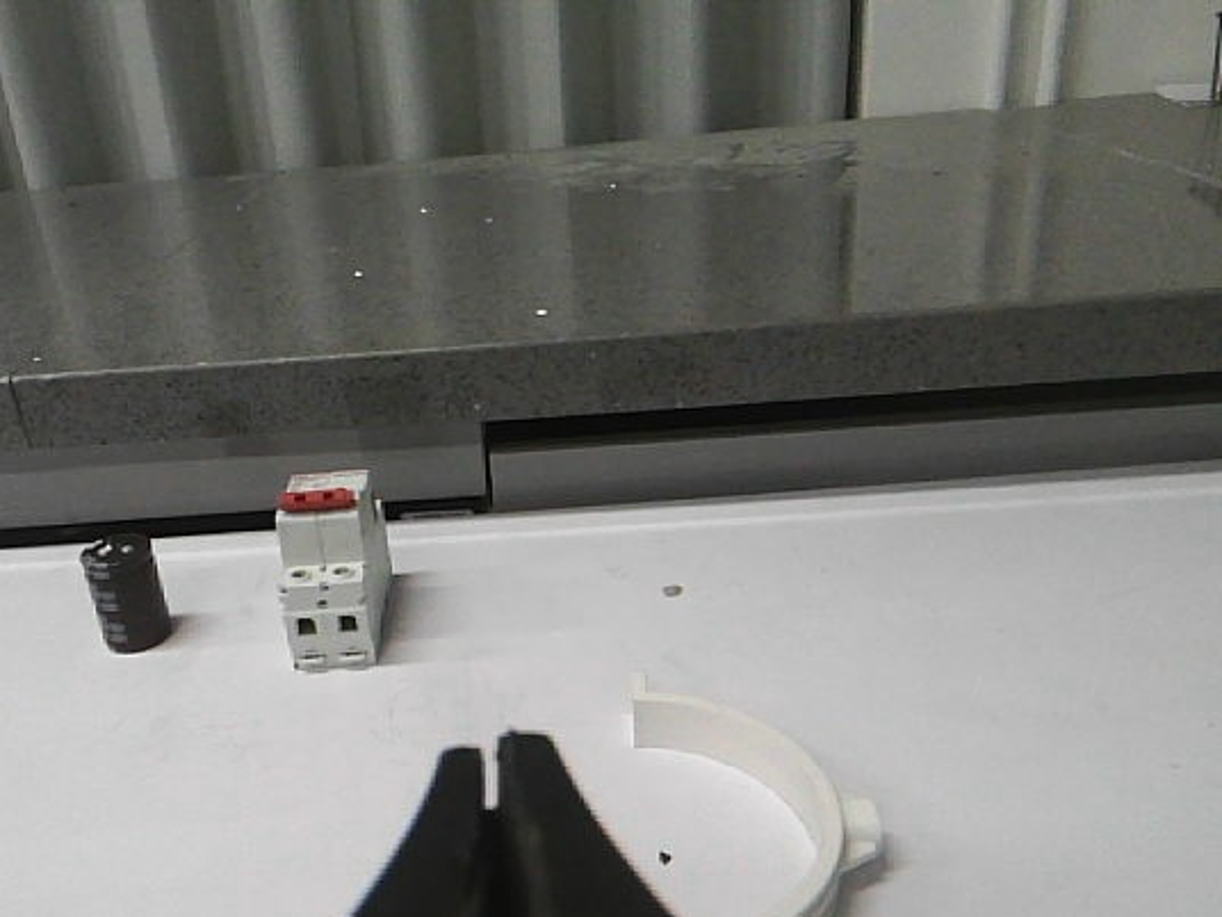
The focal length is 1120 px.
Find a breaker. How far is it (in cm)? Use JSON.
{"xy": [327, 518], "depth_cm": 46.3}
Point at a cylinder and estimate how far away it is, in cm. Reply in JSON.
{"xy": [119, 569], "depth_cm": 48.7}
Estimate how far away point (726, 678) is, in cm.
44.8
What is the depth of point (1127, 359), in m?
0.535
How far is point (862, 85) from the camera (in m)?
1.040
